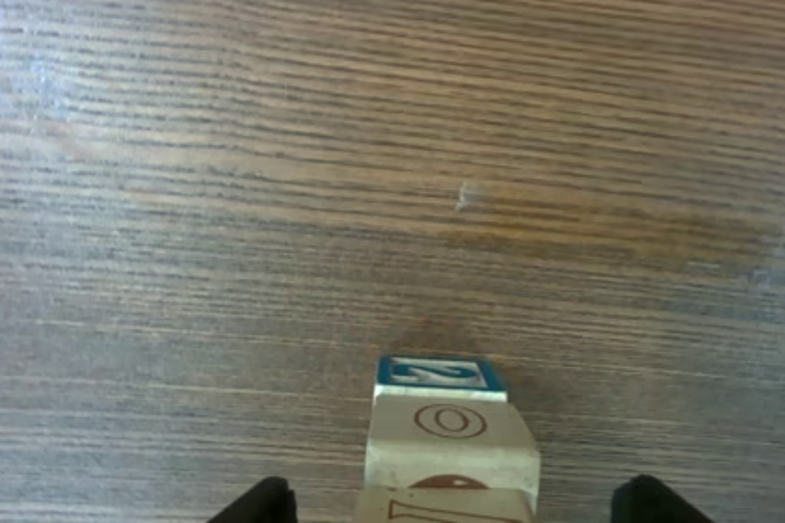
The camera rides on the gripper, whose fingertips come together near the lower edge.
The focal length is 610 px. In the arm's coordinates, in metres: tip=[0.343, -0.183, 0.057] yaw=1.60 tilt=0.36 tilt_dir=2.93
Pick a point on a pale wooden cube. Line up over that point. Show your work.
Pale wooden cube: pixel (452, 443)
Where the gripper would land: (458, 509)
Gap right in the picture ≈ -0.001 m
Gap up in the picture ≈ 0.007 m
Picture right, in the arm's axes = (cos(yaw), sin(yaw)) = (cos(1.60), sin(1.60)) = (-0.029, 1.000)
Picture up, in the arm's axes = (-sin(yaw), cos(yaw)) = (-1.000, -0.029)
Move = gap right × picture right + gap up × picture up = -0.001 × (-0.029, 1.000) + 0.007 × (-1.000, -0.029) = (-0.007, -0.001) m
Target = tip + move = (0.343, -0.183) + (-0.007, -0.001) = (0.336, -0.184) m
Distance to move = √((-0.007)² + (-0.001)²) = 0.007 m
Already lined up (within 0.02 m)? 0.007 < 0.02, so yes
